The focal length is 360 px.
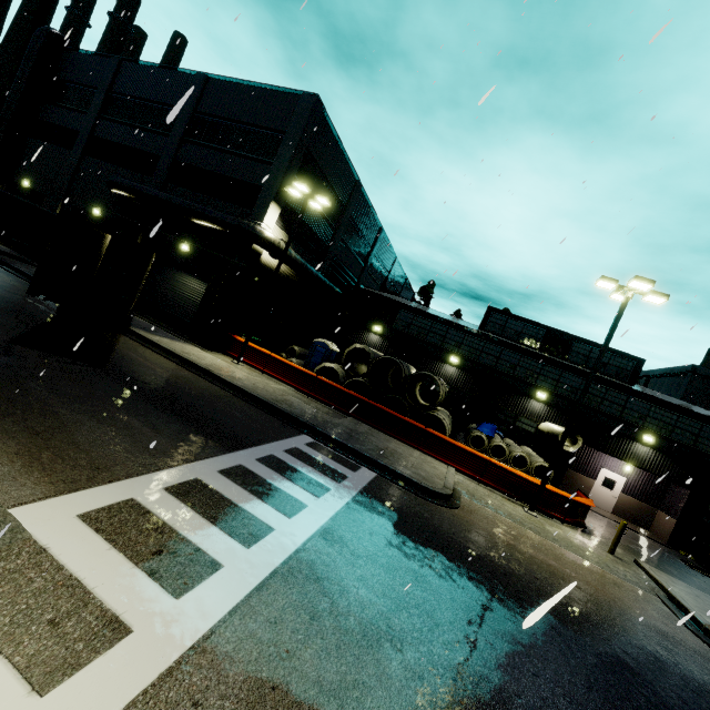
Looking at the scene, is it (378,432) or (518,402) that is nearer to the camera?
(378,432)

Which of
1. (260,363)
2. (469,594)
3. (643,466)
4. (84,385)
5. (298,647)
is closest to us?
(298,647)

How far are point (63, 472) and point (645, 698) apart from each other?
10.2 metres

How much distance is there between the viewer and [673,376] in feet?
137

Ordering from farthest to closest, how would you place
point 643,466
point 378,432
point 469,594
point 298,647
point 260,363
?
point 643,466 > point 260,363 > point 378,432 > point 469,594 > point 298,647

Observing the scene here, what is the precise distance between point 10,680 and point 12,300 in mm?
15368

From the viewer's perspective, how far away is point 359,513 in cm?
828

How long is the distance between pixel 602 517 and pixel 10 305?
3007 cm

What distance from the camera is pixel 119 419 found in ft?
25.4

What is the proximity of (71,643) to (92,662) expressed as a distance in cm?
28

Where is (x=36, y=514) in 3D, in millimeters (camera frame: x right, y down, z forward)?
(-3994, 1993, 4445)

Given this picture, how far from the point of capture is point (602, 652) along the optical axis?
684cm

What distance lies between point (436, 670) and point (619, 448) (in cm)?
2268

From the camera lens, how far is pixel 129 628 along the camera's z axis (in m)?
3.58

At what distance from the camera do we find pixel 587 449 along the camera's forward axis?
78.1ft

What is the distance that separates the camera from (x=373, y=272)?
38.0 meters

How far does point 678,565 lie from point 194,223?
30.7 m

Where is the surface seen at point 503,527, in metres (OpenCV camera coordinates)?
(4.87, 5.67, 11.66)

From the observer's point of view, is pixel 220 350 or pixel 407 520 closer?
pixel 407 520

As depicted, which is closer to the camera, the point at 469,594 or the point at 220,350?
the point at 469,594

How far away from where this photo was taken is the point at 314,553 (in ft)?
19.9

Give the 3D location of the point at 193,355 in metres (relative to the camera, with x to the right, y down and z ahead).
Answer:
(-7.25, 0.02, 15.95)

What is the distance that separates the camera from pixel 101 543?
444cm
